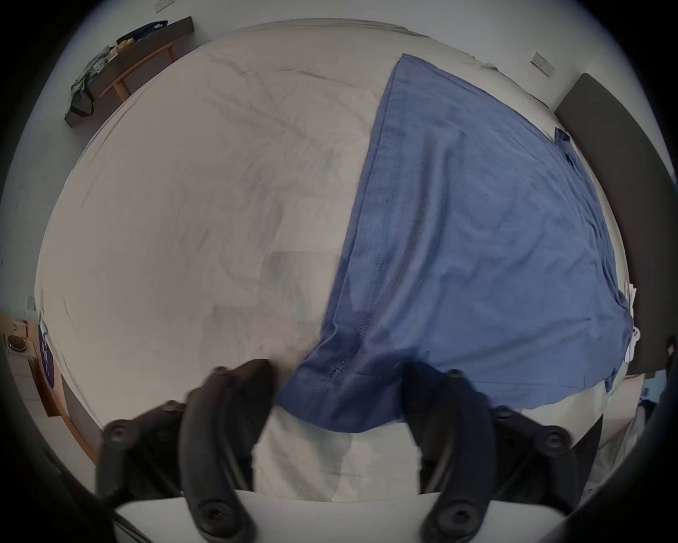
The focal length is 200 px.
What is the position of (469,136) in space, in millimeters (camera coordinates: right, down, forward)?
(170, -178, 187)

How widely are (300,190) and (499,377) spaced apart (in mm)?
237

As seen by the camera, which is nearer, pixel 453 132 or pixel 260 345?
pixel 260 345

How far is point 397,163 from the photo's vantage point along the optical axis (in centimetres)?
16.7

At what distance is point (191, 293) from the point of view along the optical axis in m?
0.106

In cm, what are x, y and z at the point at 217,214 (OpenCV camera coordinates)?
(-8.5, -4.1, 12.0)

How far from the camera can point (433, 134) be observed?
0.596 ft

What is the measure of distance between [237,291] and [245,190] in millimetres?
72

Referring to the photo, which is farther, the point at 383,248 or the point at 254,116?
the point at 254,116

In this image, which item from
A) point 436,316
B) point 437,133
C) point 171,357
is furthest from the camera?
point 437,133

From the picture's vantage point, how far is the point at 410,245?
0.151 metres

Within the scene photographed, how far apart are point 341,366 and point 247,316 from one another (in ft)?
0.225

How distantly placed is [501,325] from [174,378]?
0.271 m

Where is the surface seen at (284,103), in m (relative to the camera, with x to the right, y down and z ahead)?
(-0.057, -0.177, 0.156)

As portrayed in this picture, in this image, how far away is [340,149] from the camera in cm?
13.9

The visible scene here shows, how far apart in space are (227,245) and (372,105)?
194 mm

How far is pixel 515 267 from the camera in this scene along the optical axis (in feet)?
0.518

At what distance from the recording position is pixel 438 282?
14.9 centimetres

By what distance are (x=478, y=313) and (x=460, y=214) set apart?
9.4cm

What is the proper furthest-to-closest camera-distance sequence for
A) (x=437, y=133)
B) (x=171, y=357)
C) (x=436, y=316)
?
(x=437, y=133)
(x=436, y=316)
(x=171, y=357)

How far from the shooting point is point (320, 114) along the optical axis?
0.496ft

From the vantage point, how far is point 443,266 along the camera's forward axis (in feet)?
0.503
